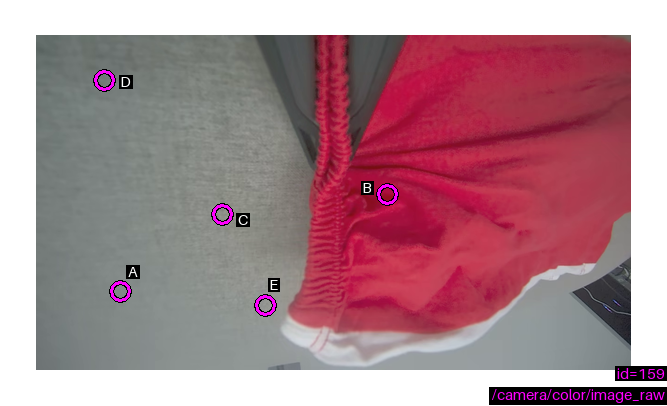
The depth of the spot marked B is 10.4 centimeters.
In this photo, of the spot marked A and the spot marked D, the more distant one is the spot marked A.
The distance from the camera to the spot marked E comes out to 14.6 centimeters.
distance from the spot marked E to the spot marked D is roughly 13.8 centimeters
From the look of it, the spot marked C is 9.9 centimeters from the camera.
